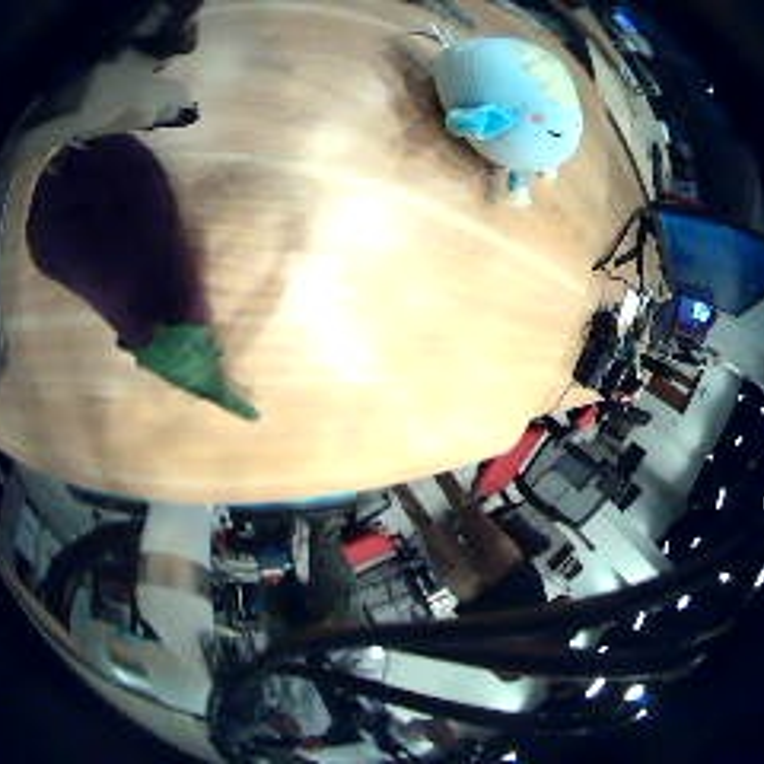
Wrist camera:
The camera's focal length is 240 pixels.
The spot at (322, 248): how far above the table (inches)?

0.0 inches

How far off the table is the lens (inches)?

6.7 inches

